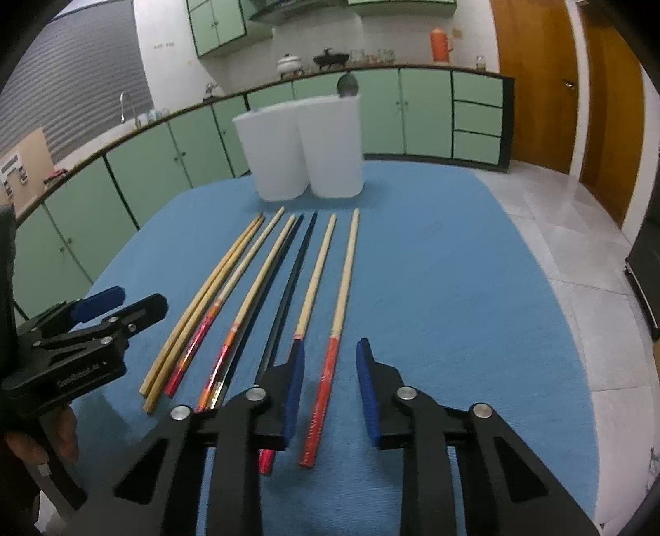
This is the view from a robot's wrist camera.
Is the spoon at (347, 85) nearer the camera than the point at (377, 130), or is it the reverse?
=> the spoon at (347, 85)
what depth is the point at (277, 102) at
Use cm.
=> 169.7 centimetres
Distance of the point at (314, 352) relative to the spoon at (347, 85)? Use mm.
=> 288 millimetres
